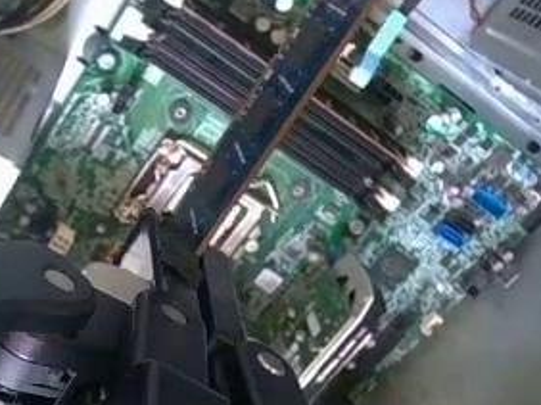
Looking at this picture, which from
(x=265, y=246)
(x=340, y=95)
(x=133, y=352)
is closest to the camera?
(x=133, y=352)

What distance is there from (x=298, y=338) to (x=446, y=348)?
0.100 metres

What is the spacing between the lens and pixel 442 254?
0.437 meters

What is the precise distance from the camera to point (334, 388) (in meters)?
0.457

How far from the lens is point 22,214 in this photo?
39.1 cm

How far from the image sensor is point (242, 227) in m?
0.408

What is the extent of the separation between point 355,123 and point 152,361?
301 mm

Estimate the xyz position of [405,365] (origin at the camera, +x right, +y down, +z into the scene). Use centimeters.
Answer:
(8.0, 9.8, 46.0)

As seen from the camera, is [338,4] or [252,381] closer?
[252,381]

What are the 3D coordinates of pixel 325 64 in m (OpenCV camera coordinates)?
(0.010, -0.026, 0.155)

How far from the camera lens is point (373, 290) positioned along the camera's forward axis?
368mm

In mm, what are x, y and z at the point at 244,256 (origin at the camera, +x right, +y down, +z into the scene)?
(-15, 30, 421)

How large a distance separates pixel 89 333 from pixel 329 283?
11.49 inches

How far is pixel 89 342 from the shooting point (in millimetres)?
108

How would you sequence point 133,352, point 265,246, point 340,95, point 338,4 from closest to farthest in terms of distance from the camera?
point 133,352 < point 338,4 < point 340,95 < point 265,246

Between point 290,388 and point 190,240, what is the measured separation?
0.046 metres

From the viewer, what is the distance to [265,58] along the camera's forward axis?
1.193 feet

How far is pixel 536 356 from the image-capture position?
38.3 centimetres

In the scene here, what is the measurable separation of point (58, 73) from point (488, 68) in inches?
8.08

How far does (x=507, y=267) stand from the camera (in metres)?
0.435

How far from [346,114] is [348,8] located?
0.230 meters

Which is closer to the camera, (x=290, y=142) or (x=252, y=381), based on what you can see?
(x=252, y=381)

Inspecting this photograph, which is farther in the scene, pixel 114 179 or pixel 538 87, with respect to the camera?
pixel 114 179
